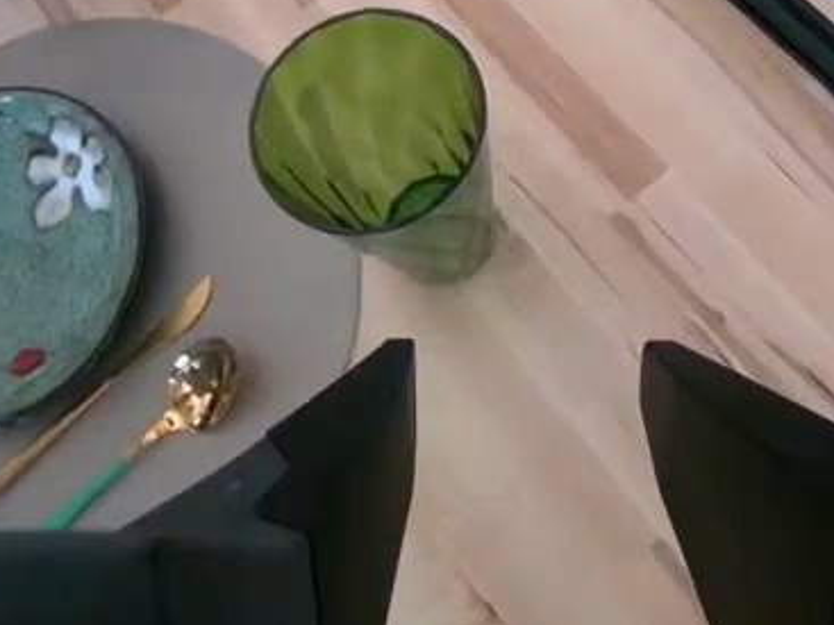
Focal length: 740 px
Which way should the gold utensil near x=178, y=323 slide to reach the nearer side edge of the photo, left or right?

left

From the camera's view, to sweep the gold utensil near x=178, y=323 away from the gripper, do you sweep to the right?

no

